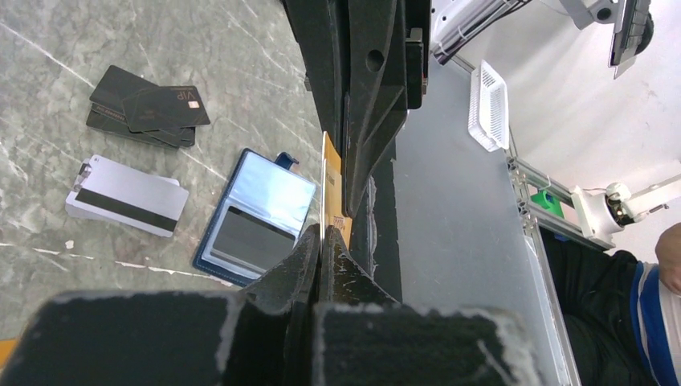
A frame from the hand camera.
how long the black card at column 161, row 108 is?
8.3 centimeters
